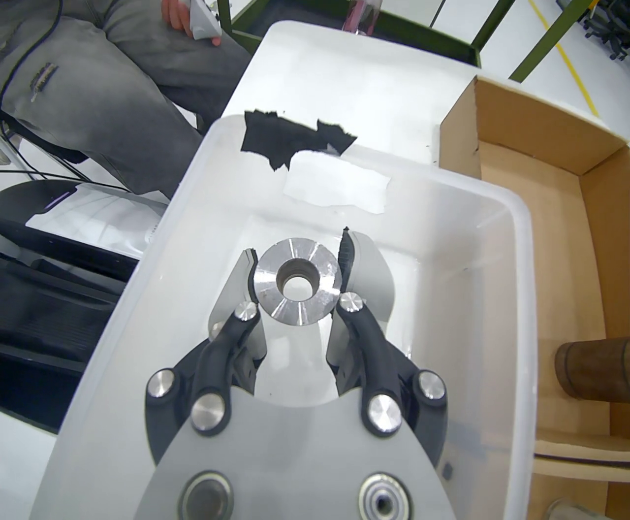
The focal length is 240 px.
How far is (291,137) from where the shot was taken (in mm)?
143

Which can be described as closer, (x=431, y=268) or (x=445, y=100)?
(x=431, y=268)

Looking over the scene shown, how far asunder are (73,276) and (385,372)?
2.336 feet

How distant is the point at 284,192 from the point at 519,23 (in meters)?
3.316

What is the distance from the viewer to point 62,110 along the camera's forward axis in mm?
303

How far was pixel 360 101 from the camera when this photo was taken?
299 millimetres

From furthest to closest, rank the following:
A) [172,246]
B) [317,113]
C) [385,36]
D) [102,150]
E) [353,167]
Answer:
[385,36]
[102,150]
[317,113]
[353,167]
[172,246]

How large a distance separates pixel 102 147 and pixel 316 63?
0.357m

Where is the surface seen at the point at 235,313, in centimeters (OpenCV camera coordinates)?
(-2.7, 2.4, 8.7)

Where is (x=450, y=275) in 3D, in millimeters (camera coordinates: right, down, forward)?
(113, 20, 180)

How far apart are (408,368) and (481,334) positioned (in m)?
0.090

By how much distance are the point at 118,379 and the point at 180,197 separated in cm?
9.3

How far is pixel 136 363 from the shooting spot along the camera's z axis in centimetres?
12.2

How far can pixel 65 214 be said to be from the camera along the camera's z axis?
445 millimetres

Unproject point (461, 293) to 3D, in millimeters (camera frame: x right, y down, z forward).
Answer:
(109, 31, 161)

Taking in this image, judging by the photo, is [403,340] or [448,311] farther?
[403,340]

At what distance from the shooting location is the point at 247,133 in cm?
14.8

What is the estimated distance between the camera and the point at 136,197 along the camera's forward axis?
48.5 centimetres

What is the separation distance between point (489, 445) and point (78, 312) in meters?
0.655

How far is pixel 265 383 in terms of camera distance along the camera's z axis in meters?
0.181

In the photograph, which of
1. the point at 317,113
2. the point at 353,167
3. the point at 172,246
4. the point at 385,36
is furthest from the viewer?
the point at 385,36

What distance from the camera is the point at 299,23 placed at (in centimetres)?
35.0

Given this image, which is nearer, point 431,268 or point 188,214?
point 188,214
